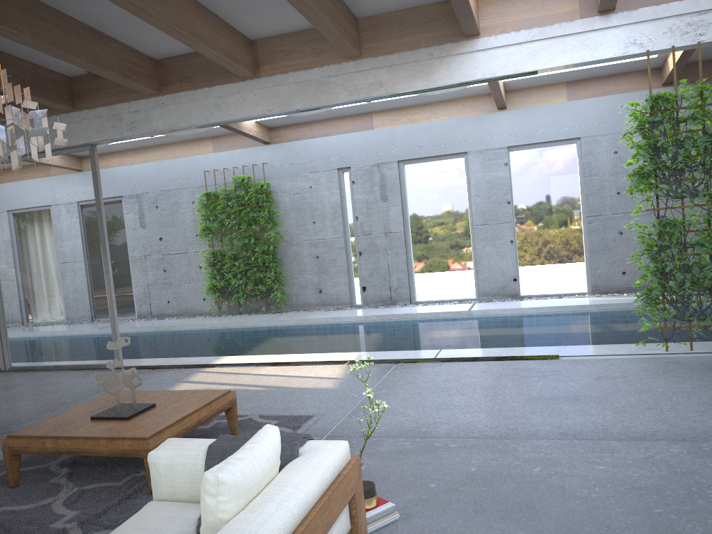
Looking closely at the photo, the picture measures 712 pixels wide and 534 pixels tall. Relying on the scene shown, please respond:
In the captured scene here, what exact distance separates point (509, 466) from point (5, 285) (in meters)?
7.10

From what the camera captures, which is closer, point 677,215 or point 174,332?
point 677,215

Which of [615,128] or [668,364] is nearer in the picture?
[668,364]

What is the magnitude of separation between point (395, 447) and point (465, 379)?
1677 mm

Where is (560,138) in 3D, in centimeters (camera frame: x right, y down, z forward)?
(322, -202, 970)

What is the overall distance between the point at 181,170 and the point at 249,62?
5799 millimetres

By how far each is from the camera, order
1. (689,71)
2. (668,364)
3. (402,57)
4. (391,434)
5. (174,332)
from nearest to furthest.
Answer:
(391,434) < (668,364) < (402,57) < (689,71) < (174,332)

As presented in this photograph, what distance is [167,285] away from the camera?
12.1 metres

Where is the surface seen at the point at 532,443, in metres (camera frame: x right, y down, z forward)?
(1.11, 1.11, 3.86)

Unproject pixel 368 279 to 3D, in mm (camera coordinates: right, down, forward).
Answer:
(214, 227, 10863)

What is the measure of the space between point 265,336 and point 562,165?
5370 mm

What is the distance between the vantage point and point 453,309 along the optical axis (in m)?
9.62

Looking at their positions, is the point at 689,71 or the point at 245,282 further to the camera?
the point at 245,282

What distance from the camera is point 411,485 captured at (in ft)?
11.2

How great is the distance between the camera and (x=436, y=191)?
10429 mm

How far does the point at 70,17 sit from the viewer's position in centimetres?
564

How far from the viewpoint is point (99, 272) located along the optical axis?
24.8 ft

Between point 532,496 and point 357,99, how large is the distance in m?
4.34

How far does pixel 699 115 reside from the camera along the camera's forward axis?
532 cm

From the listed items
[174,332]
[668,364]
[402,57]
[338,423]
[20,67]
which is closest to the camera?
[338,423]

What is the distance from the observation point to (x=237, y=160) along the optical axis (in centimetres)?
1141

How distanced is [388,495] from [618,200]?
301 inches

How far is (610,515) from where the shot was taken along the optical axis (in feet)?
9.47
